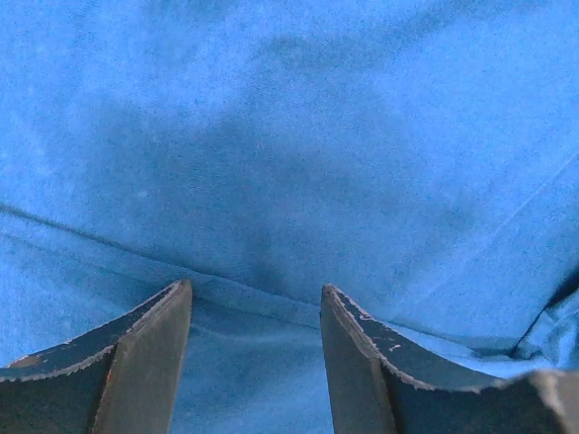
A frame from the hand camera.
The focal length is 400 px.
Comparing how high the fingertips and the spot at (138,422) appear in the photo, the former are higher.
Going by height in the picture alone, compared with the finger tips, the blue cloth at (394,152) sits higher.
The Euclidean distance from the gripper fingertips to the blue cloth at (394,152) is 8.4 centimeters.
